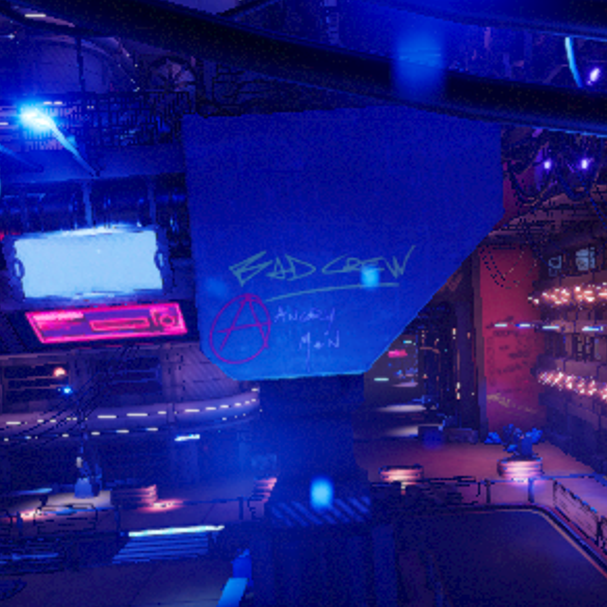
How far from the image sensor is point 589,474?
31.6 metres

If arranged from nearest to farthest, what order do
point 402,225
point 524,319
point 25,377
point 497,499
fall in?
1. point 402,225
2. point 497,499
3. point 25,377
4. point 524,319

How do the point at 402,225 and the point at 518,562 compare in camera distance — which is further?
the point at 518,562

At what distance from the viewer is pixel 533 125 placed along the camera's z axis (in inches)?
90.1

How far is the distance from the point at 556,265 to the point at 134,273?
30.7m

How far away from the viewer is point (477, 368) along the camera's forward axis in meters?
41.8

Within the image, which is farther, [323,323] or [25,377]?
[25,377]

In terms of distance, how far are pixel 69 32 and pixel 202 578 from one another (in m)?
21.9

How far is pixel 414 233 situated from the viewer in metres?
15.7

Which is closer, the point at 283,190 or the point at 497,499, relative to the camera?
the point at 283,190

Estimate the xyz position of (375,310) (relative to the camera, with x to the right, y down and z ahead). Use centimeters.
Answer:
(175, 24, 1566)

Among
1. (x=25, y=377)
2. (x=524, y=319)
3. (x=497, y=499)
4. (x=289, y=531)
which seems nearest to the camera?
(x=289, y=531)

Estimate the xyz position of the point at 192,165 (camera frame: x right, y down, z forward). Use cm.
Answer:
(-249, -309, 1600)

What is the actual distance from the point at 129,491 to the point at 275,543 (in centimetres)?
1740

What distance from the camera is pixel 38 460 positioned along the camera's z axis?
1485 inches

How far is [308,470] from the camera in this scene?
741 inches

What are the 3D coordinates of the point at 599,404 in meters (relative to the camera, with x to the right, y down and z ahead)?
(14.76, 5.08, 31.66)

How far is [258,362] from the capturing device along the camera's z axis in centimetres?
1580

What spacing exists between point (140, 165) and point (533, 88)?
584 inches

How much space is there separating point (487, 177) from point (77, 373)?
28160mm

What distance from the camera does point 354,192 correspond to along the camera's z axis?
51.7 ft

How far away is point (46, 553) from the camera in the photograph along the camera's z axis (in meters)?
27.4

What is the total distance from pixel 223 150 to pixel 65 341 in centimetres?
630
